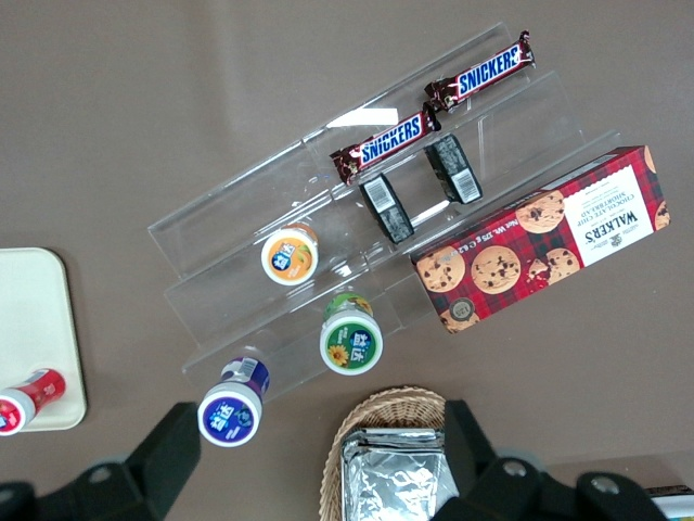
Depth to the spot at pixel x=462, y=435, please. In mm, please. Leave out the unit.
117
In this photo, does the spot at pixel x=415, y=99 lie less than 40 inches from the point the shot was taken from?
yes
